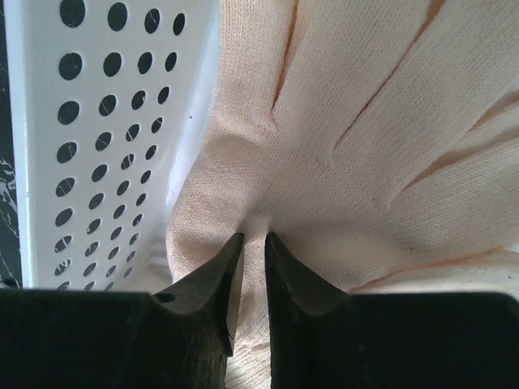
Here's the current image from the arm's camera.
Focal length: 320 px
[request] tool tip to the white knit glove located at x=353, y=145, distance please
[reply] 0.064 meters, roughly.
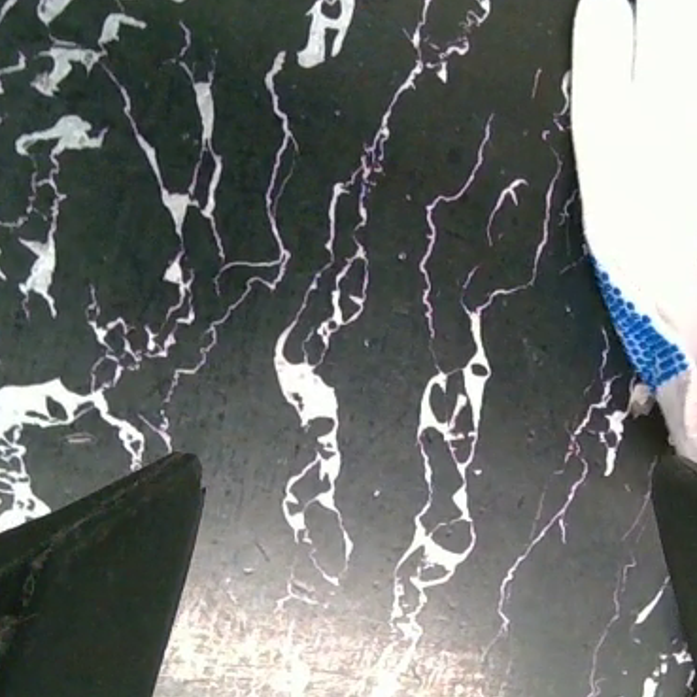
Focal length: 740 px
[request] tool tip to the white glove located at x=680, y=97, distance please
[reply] 0.217 meters, roughly.
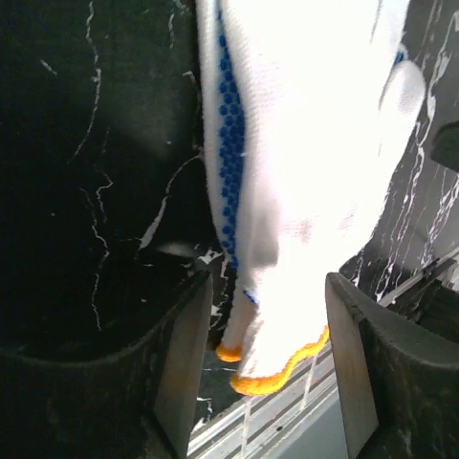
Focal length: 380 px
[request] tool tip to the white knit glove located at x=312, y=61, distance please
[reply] 0.083 meters, roughly.
